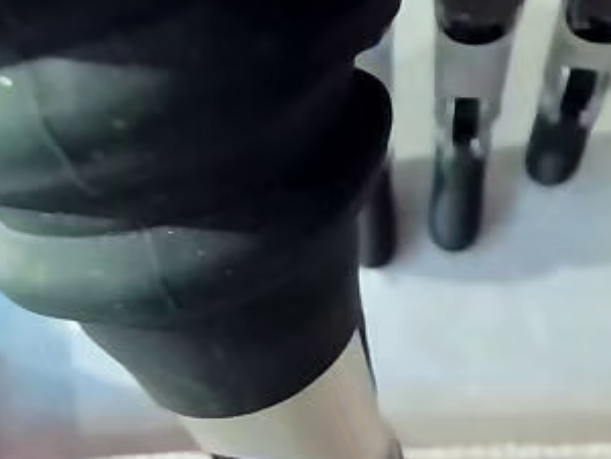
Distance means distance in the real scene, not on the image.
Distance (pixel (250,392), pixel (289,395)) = 0.2 inches
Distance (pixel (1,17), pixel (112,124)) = 0.4 inches
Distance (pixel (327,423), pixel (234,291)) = 1.1 inches
